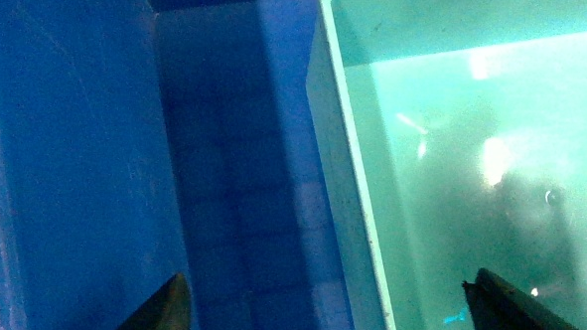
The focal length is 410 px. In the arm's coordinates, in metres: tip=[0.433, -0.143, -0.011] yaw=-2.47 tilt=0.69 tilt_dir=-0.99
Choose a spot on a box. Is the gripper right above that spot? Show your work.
Box: pixel (466, 130)
Spot straight below the gripper: (295, 272)
Gap right in the image ≈ 0.112 m
Gap up in the image ≈ 0.087 m
Image right, in the arm's axes = (cos(yaw), sin(yaw)) = (cos(-2.47), sin(-2.47)) = (-0.783, -0.622)
Image up, in the arm's axes = (-sin(yaw), cos(yaw)) = (0.622, -0.783)
Move = gap right * image right + gap up * image up = 0.112 * (-0.783, -0.622) + 0.087 * (0.622, -0.783) = (-0.034, -0.138) m
Goal = tip + move = (0.433, -0.143) + (-0.034, -0.138) = (0.399, -0.281) m
Length of the move = sqrt((-0.034)^2 + (-0.138)^2) = 0.142 m
Lined up (within 0.02 m)? 0.142 >= 0.02, so no
